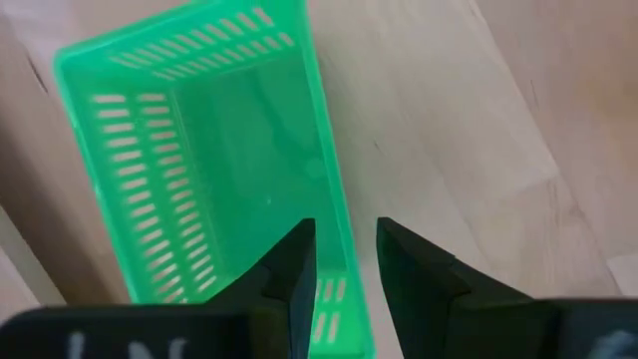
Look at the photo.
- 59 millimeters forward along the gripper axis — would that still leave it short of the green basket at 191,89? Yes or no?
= Yes.
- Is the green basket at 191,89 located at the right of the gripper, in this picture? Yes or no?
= No.
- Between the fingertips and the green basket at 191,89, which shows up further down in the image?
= The fingertips.
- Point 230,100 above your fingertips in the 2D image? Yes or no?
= Yes.
